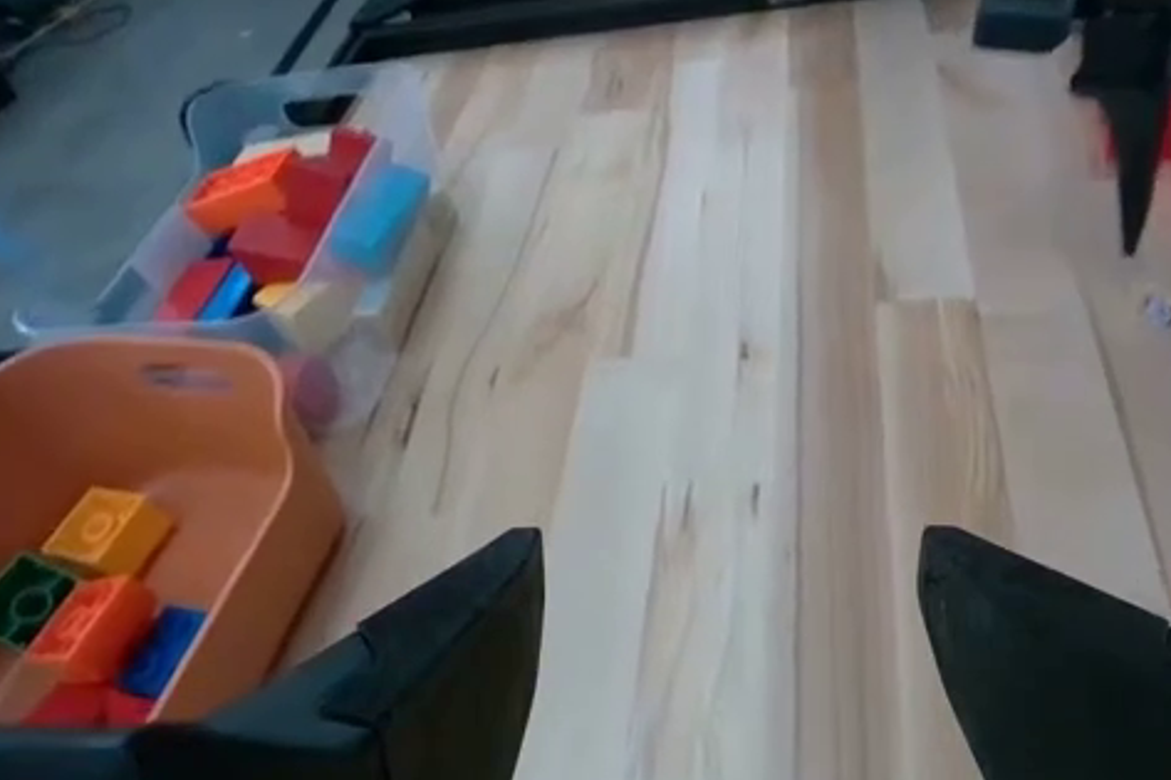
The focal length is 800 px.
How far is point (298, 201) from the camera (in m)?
0.405
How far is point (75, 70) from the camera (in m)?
3.008
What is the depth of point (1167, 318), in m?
0.330
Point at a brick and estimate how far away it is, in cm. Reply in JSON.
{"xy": [112, 531], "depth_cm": 32.8}
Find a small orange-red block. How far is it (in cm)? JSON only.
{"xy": [100, 620], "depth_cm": 27.4}
